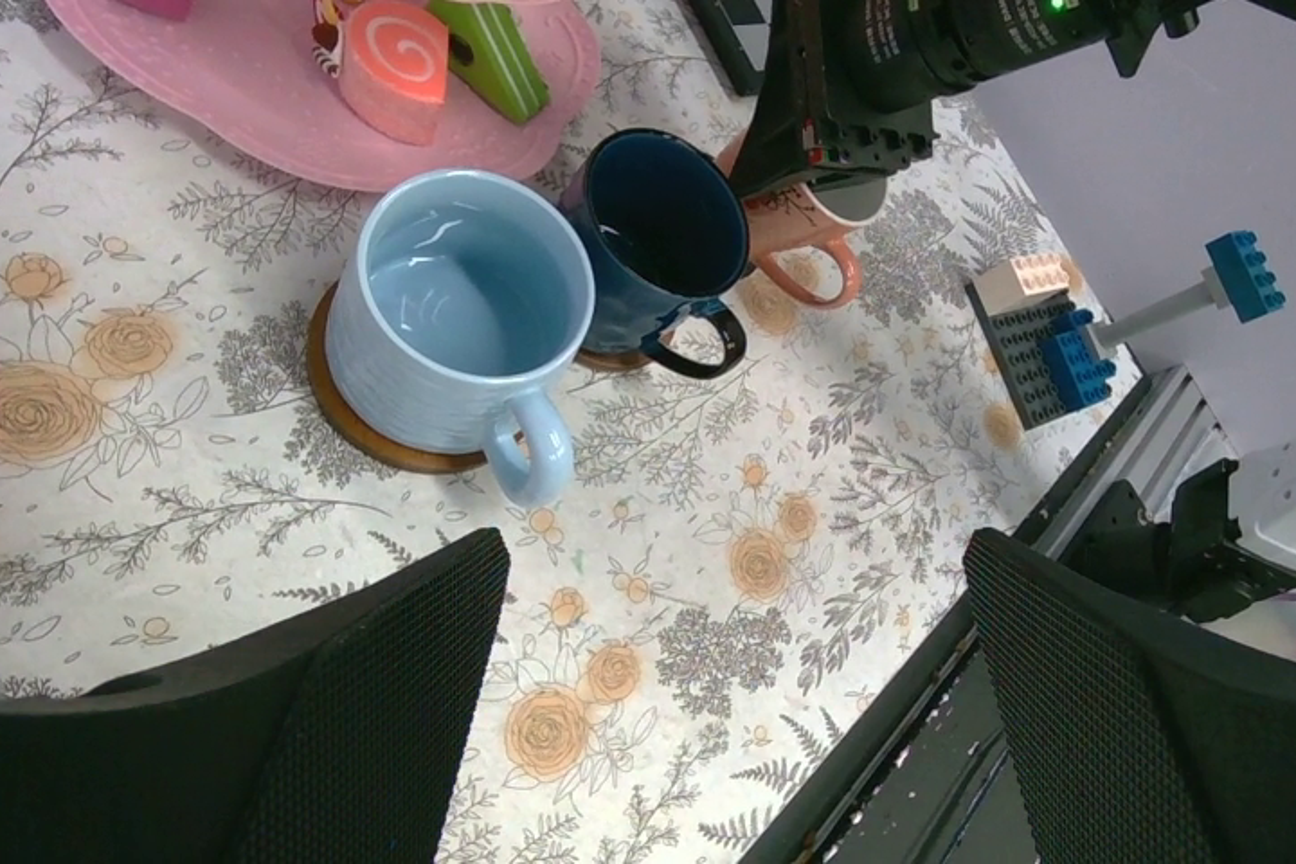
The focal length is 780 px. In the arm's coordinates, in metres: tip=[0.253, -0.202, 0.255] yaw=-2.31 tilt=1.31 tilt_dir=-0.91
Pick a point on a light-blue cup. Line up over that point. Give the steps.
Light-blue cup: at (463, 301)
Going straight down, the gripper lands at: (452, 658)
Error right in the picture ≈ -0.024 m
Error up in the picture ≈ 0.165 m
Picture right, in the arm's axes = (cos(yaw), sin(yaw)) = (cos(-2.31), sin(-2.31)) = (-0.674, -0.739)
Picture up, in the arm's axes = (-sin(yaw), cos(yaw)) = (0.739, -0.674)
Move = error right × picture right + error up × picture up = -0.024 × (-0.674, -0.739) + 0.165 × (0.739, -0.674) = (0.138, -0.093) m
Goal = tip + move = (0.253, -0.202) + (0.138, -0.093) = (0.391, -0.295) m
Distance to move = √(0.138² + (-0.093)²) = 0.166 m
Lined up before the move (within 0.02 m)? 0.166 ≥ 0.02, so no
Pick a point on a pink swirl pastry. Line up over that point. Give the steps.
Pink swirl pastry: at (395, 63)
Going straight down, the gripper lands at: (452, 658)
Error right in the picture ≈ -0.076 m
Error up in the picture ≈ 0.268 m
Picture right, in the arm's axes = (cos(yaw), sin(yaw)) = (cos(-2.31), sin(-2.31)) = (-0.674, -0.739)
Picture up, in the arm's axes = (-sin(yaw), cos(yaw)) = (0.739, -0.674)
Move = error right × picture right + error up × picture up = -0.076 × (-0.674, -0.739) + 0.268 × (0.739, -0.674) = (0.249, -0.124) m
Goal = tip + move = (0.253, -0.202) + (0.249, -0.124) = (0.502, -0.326) m
Distance to move = √(0.249² + (-0.124)²) = 0.278 m
Lined up before the move (within 0.02 m)? 0.278 ≥ 0.02, so no
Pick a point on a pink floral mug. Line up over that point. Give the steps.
Pink floral mug: at (796, 216)
Going straight down, the gripper lands at: (452, 658)
Error right in the picture ≈ 0.126 m
Error up in the picture ≈ 0.230 m
Picture right, in the arm's axes = (cos(yaw), sin(yaw)) = (cos(-2.31), sin(-2.31)) = (-0.674, -0.739)
Picture up, in the arm's axes = (-sin(yaw), cos(yaw)) = (0.739, -0.674)
Move = error right × picture right + error up × picture up = 0.126 × (-0.674, -0.739) + 0.230 × (0.739, -0.674) = (0.085, -0.248) m
Goal = tip + move = (0.253, -0.202) + (0.085, -0.248) = (0.338, -0.450) m
Distance to move = √(0.085² + (-0.248)²) = 0.262 m
Lined up before the move (within 0.02 m)? 0.262 ≥ 0.02, so no
